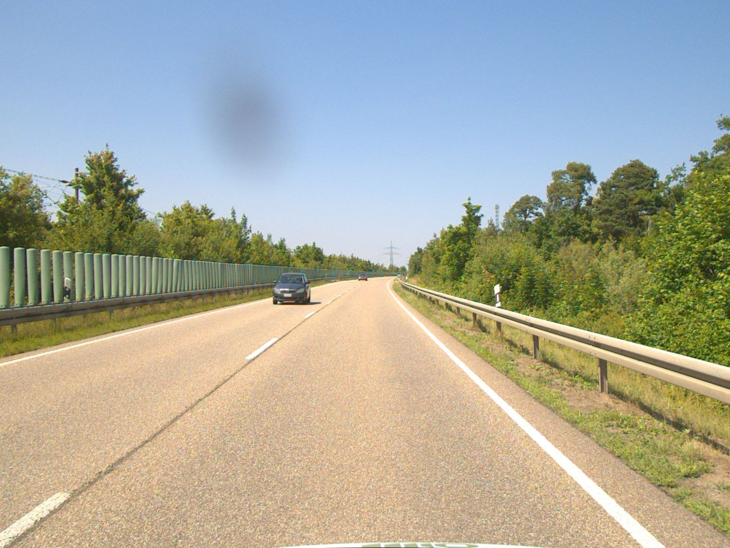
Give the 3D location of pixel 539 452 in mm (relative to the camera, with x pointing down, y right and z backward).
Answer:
(1483, 1524, -6412)

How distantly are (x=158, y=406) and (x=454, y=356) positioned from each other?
22.2 ft

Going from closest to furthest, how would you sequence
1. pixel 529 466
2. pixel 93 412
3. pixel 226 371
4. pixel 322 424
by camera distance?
pixel 529 466 → pixel 322 424 → pixel 93 412 → pixel 226 371

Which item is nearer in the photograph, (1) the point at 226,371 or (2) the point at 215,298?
(1) the point at 226,371

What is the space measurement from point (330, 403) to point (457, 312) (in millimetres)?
17704

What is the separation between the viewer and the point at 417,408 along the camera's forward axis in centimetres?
849

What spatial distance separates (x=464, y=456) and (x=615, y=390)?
477 centimetres

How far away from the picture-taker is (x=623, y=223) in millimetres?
78675

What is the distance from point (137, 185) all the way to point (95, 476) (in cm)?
3162

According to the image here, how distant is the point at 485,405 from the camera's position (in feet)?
28.4

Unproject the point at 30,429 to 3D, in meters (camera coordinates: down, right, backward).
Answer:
(1.44, -3.25, -7.23)

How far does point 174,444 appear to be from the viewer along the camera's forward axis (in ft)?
22.0

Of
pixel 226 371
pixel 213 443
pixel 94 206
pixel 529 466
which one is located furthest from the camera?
pixel 94 206

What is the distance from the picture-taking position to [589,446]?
6.65 meters

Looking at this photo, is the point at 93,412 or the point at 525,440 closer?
the point at 525,440

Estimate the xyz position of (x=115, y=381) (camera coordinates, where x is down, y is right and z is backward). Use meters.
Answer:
(1.42, -3.47, -10.36)

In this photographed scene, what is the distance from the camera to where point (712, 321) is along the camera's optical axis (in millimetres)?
12420

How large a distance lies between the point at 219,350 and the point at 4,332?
4.77m

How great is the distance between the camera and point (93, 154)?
35.9m

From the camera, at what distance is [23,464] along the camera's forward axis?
5.97 meters

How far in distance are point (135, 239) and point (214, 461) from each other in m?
27.5

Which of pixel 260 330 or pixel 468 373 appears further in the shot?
pixel 260 330

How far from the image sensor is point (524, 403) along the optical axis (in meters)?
8.98
